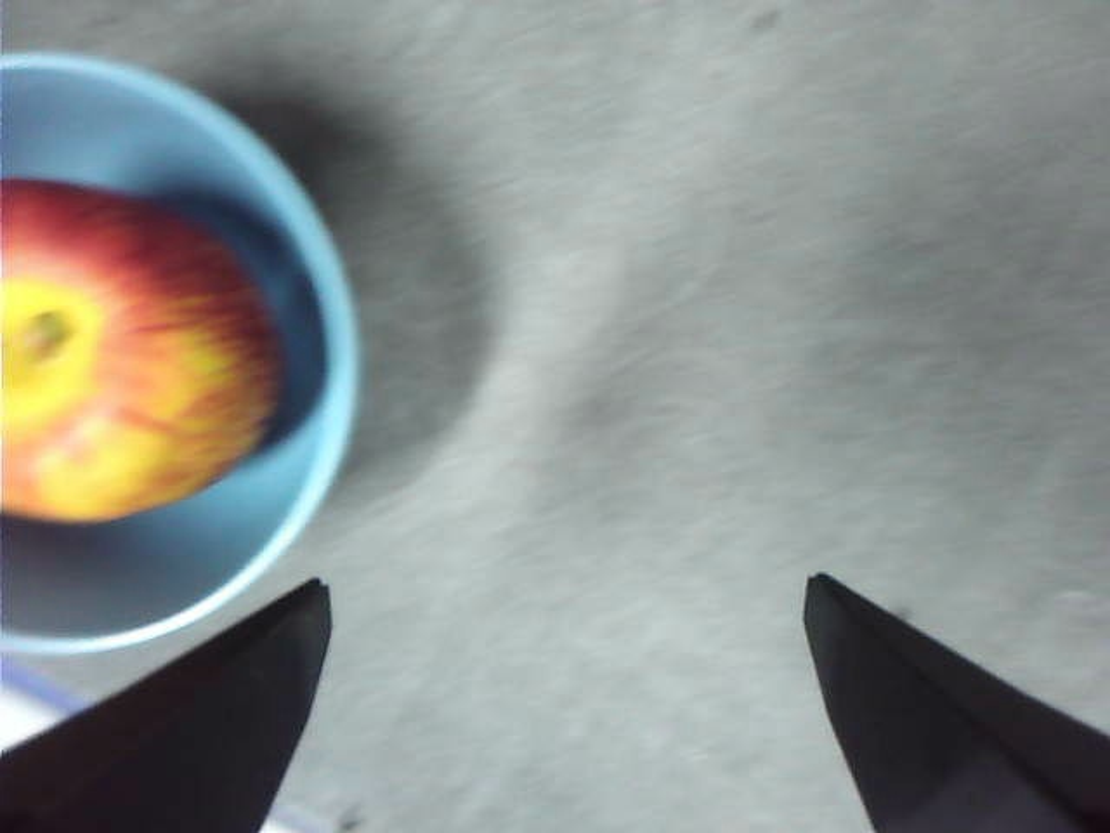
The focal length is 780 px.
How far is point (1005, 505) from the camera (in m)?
0.216
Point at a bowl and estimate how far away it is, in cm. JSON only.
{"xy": [122, 582], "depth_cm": 17.9}
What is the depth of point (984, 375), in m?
0.215
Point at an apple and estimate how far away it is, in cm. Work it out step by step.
Position in the image: (144, 351)
Endpoints: (140, 198), (140, 511)
Span in the image = 511 - 198 = 313 px
Real span ≈ 6.4 cm
Distance = focal length · real span / span in the image = 780 · 6.4 / 313 = 15.9 cm
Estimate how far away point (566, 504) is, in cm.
21.5
